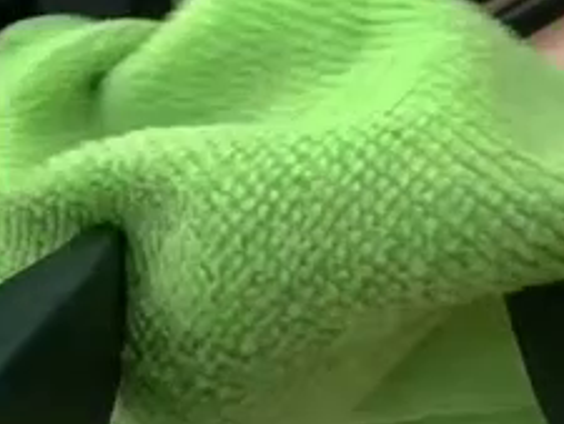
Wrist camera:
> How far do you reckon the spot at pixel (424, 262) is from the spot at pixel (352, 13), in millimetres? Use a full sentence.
A string stretched from the spot at pixel (424, 262) to the spot at pixel (352, 13) would measure 34mm.
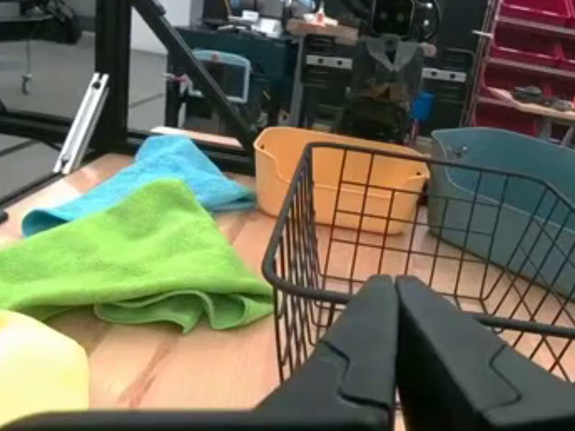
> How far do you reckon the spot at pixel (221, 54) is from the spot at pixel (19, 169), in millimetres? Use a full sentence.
A string stretched from the spot at pixel (221, 54) to the spot at pixel (19, 169) would measure 1223mm.
